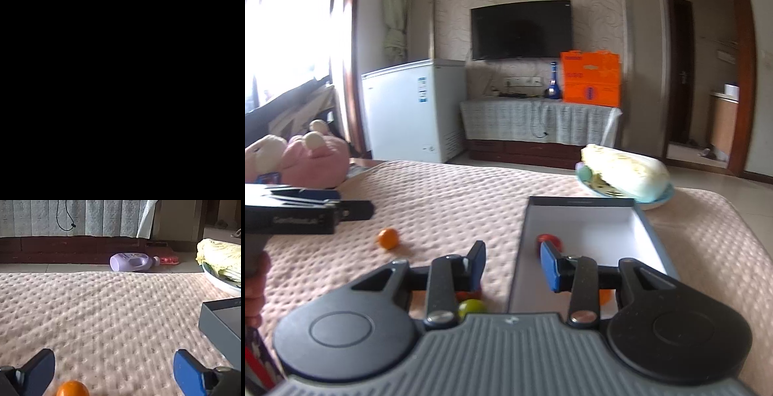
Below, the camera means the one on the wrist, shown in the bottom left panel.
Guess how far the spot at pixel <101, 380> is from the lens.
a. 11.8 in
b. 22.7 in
a.
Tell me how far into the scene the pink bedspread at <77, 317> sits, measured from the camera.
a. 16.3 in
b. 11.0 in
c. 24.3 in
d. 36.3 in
a.
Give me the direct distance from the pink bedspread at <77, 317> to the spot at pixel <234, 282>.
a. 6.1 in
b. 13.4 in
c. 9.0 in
b.
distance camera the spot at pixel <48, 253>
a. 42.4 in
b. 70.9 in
b.
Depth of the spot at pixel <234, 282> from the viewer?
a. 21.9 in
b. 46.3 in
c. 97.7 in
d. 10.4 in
a.
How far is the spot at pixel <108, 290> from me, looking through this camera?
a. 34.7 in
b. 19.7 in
b.
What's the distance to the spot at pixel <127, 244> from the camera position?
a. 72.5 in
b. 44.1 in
a.
